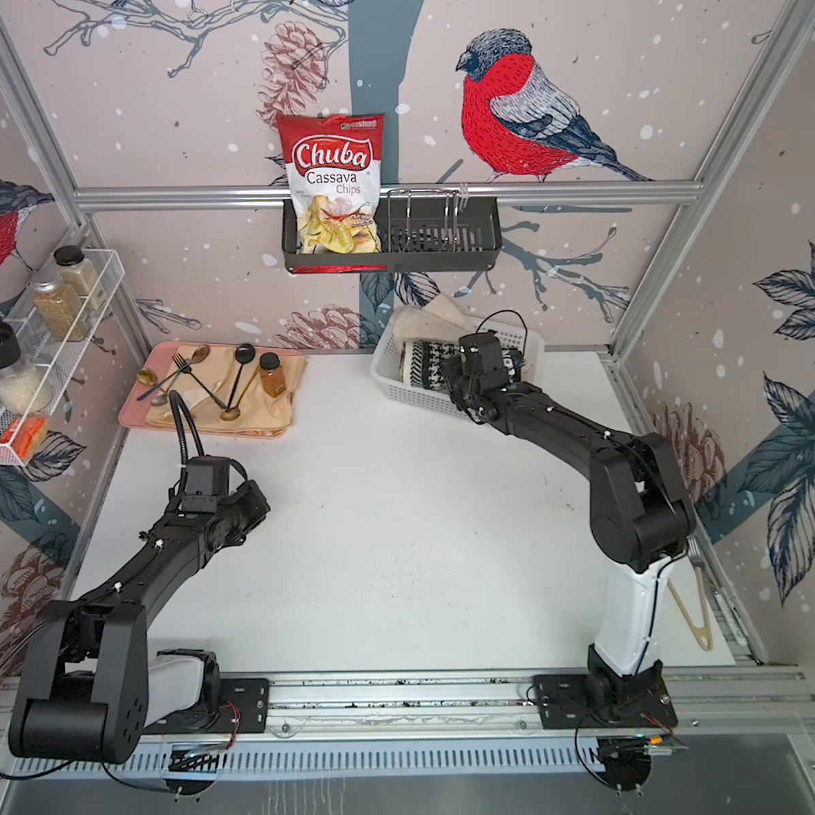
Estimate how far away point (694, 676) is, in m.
0.780
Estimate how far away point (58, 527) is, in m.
0.927
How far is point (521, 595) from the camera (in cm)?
85.0
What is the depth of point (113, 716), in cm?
41.1
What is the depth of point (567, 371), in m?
1.186
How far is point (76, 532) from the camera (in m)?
0.981
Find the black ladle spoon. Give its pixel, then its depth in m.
(245, 354), 1.216 m
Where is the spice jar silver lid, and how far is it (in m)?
(60, 307), 0.763 m
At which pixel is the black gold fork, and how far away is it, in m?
(180, 363), 1.202 m
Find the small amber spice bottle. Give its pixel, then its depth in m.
(273, 383), 1.099 m
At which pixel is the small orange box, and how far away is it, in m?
(23, 435), 0.668 m
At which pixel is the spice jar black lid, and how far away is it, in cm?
(75, 272), 81.7 cm
